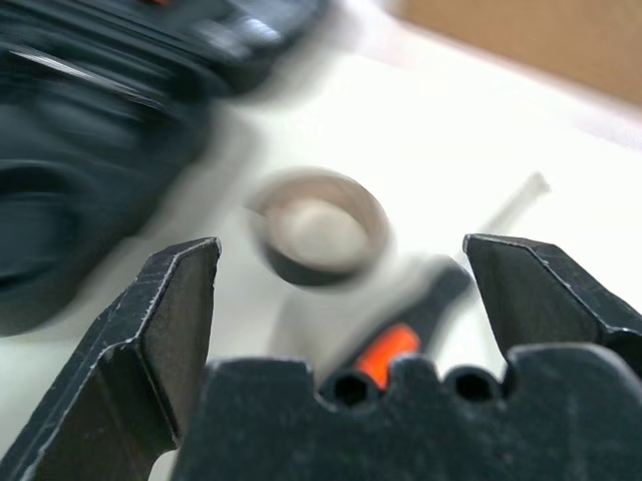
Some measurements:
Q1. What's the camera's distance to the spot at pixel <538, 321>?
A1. roughly 7.2 cm

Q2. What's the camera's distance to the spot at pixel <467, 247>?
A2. roughly 10.3 cm

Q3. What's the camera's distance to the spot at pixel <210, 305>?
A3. roughly 9.3 cm

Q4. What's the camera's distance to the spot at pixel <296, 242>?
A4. roughly 17.7 cm

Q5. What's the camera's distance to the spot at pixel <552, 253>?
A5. roughly 7.3 cm

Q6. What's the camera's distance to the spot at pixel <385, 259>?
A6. roughly 17.9 cm

